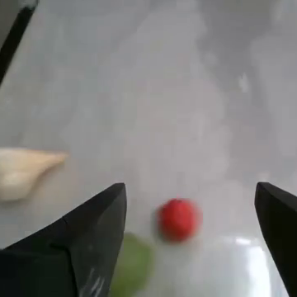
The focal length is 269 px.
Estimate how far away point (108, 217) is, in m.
0.082
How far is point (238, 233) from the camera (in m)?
0.224
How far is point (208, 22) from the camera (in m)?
0.375
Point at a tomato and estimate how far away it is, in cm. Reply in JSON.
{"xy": [179, 218], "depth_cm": 20.3}
